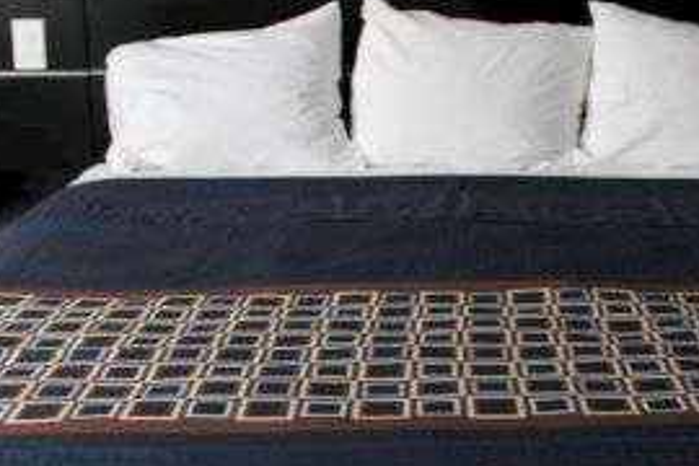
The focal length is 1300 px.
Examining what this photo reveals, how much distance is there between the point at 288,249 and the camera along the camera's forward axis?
7.08 feet

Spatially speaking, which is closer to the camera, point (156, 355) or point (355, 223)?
point (156, 355)

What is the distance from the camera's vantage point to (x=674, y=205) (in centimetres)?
238

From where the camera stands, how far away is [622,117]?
2697 mm

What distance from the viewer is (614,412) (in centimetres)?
144

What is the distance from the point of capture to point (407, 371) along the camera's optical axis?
159 cm

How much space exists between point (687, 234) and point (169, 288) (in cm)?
89

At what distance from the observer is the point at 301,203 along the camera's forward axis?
2458 mm

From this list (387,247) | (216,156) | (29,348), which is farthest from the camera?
(216,156)

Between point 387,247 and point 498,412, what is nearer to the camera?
point 498,412

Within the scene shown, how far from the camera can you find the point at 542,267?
2016 mm

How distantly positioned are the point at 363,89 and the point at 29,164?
2.73 feet

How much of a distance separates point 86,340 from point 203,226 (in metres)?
0.63

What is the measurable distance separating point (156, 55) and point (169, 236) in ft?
2.29

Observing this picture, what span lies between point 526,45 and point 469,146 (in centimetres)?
26

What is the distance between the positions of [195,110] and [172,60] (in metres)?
0.14

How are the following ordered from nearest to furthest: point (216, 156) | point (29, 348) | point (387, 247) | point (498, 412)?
point (498, 412) → point (29, 348) → point (387, 247) → point (216, 156)

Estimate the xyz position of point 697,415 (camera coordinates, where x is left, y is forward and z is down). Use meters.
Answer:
(-0.39, 1.42, 0.20)

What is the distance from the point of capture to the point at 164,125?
2.77 meters

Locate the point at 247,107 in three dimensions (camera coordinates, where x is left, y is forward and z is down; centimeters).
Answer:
(21, 275, -26)

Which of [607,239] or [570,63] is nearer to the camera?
[607,239]

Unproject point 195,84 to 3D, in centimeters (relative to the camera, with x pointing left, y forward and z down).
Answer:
(32, 278, -31)

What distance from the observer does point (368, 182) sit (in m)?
2.56
